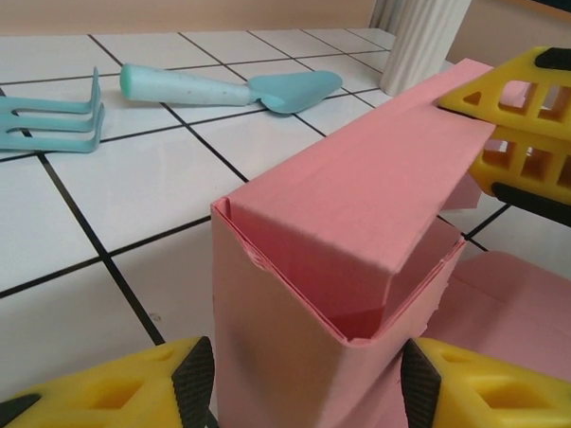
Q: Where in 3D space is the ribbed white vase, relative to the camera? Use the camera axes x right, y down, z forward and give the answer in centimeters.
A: (13.1, -20.4, 36.7)
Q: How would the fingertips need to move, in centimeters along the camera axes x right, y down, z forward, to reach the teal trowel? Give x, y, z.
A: (-1.1, -15.3, 26.1)
